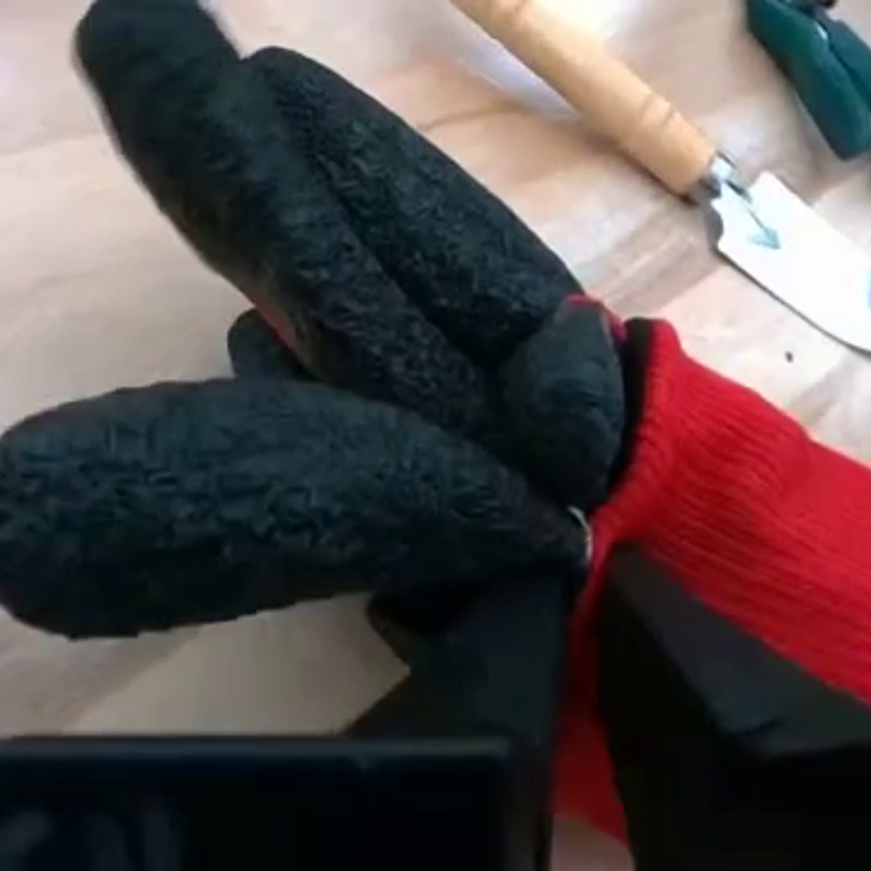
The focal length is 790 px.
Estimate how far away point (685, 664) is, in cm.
7.0
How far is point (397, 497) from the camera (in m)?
0.082
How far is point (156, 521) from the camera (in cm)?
7.0
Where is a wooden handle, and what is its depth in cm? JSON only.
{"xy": [610, 95], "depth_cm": 21.2}
